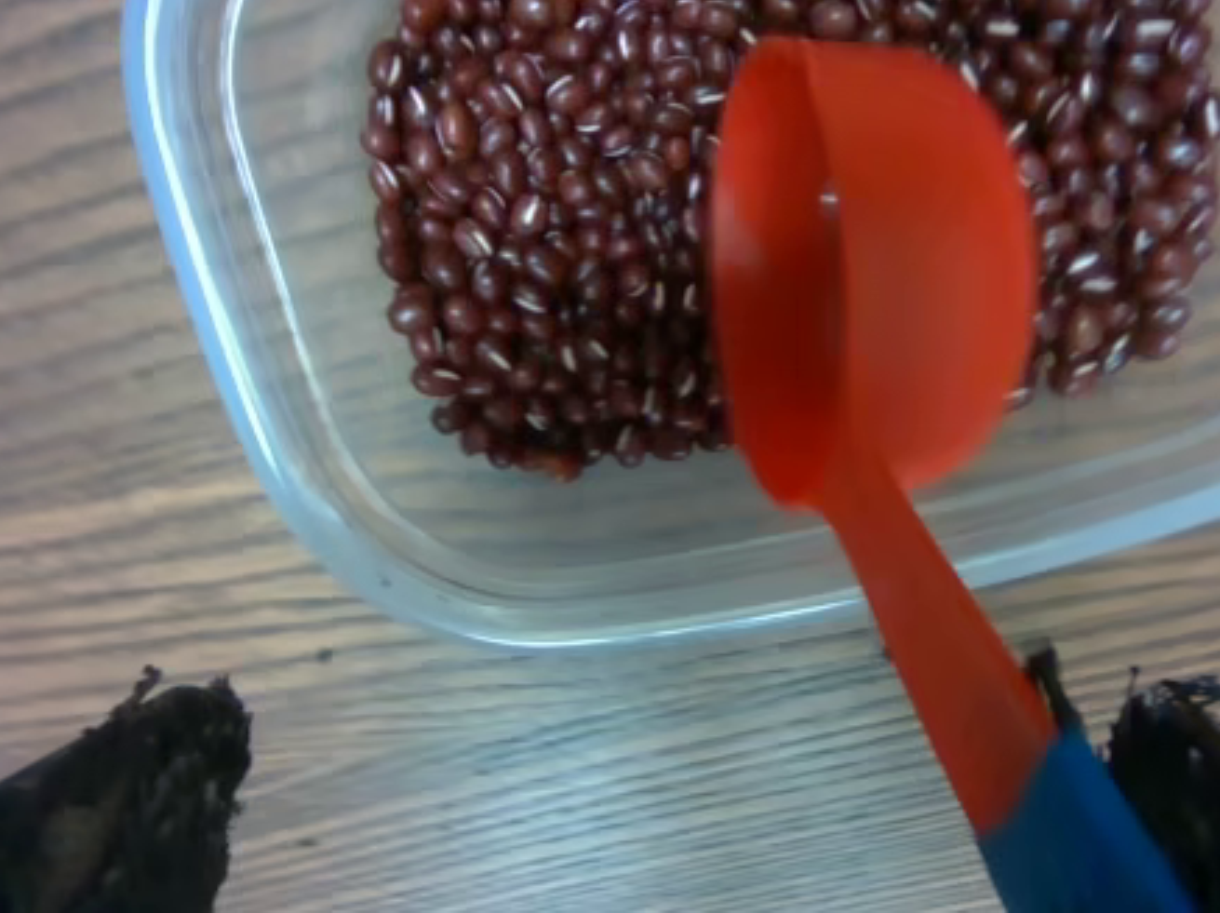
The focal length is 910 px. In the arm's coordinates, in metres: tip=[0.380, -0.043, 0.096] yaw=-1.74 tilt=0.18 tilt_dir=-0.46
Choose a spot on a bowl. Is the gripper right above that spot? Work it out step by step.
Bowl: pixel (637, 554)
Going straight down, the gripper lands at: (671, 613)
Offset right in the image ~ -0.005 m
Offset up in the image ~ -0.024 m (measured parallel to the ground, though from here the point appears above the landing spot)
Image right, in the arm's axes = (cos(yaw), sin(yaw)) = (cos(-1.74), sin(-1.74)) = (-0.168, -0.986)
Image up, in the arm's axes = (-sin(yaw), cos(yaw)) = (0.986, -0.168)
Move = offset right * image right + offset up * image up = -0.005 * (-0.168, -0.986) + (-0.024) * (0.986, -0.168) = (-0.023, 0.009) m
New position = tip + move = (0.380, -0.043) + (-0.023, 0.009) = (0.357, -0.034) m
Distance to move = sqrt((-0.023)**2 + 0.009**2) = 0.025 m
Lined up (within 0.02 m)? 0.025 >= 0.02, so no
